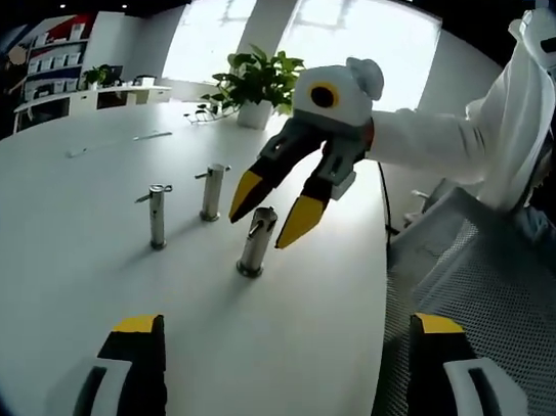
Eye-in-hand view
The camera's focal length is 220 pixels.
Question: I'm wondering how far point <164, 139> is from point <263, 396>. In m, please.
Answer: Around 0.538 m

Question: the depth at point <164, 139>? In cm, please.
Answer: Around 46.4 cm

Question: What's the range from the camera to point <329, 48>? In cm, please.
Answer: Around 205.3 cm

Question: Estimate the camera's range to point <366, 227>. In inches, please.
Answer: Around 14.6 in

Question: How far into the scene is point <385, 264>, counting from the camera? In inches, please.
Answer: Around 11.2 in

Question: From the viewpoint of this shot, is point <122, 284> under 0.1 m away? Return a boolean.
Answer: False

